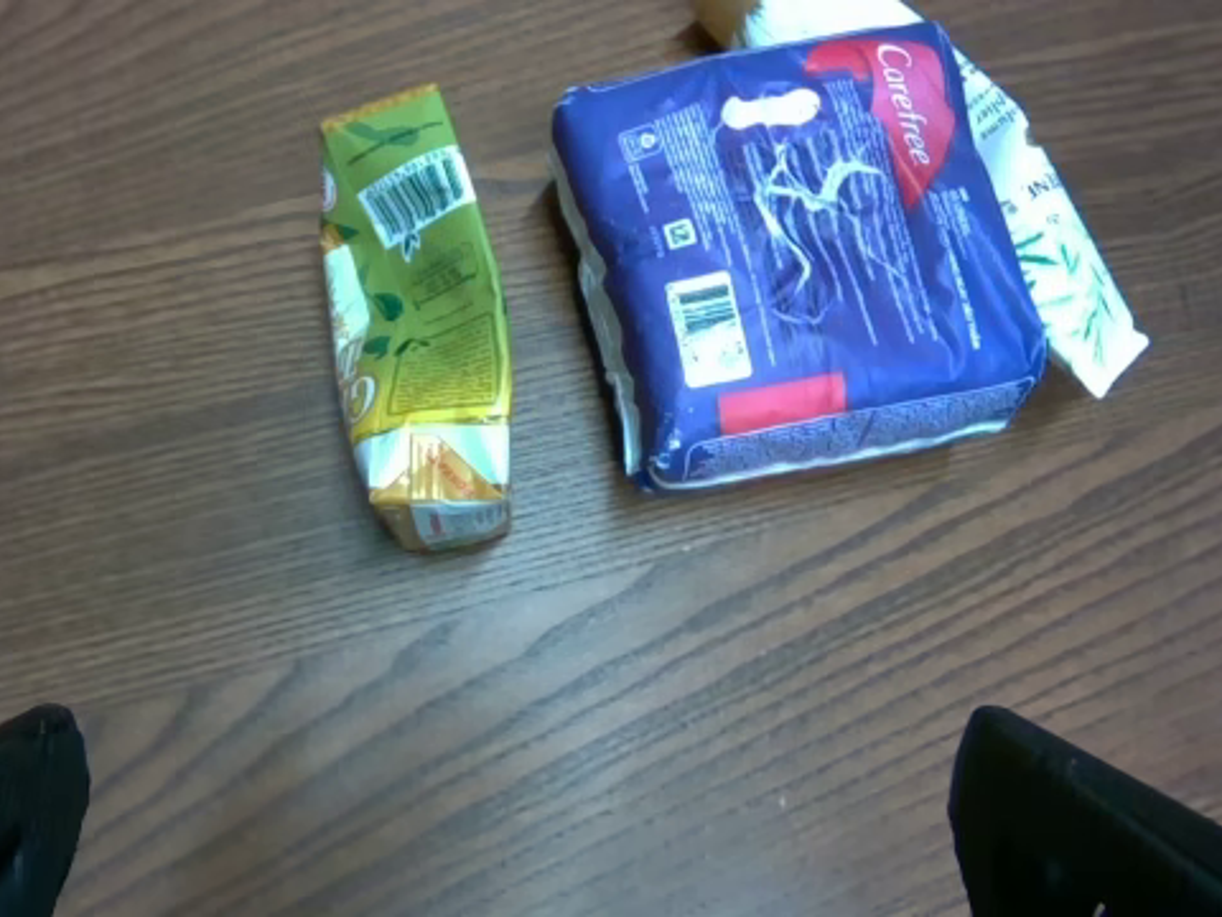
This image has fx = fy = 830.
Give an estimate of the overall length of the yellow-green packet seen at column 413, row 284. [mm]
=> About 135 millimeters.
In this picture, how far from the camera is the barcode seen at column 426, row 189 in mm?
=> 243 millimeters, roughly.
